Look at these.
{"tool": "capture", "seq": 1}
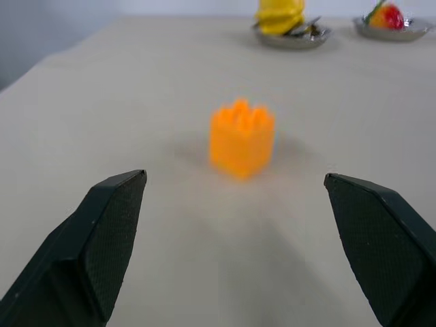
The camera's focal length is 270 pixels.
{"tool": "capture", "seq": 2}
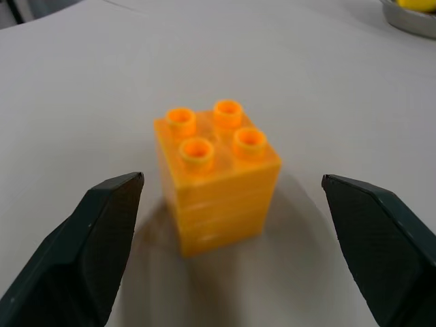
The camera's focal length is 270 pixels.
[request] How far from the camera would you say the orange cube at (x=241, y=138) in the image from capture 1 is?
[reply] 188mm
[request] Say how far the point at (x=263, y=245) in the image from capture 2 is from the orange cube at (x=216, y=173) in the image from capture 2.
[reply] 41mm
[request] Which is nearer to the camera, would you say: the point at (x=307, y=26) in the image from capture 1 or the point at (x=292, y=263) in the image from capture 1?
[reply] the point at (x=292, y=263) in the image from capture 1
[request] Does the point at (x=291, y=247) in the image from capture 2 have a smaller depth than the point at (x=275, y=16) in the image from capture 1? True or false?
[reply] true
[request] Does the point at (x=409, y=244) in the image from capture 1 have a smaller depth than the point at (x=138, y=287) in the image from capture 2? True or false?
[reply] true
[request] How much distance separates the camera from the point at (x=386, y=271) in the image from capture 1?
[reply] 68mm
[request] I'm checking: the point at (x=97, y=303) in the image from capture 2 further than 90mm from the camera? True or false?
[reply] false
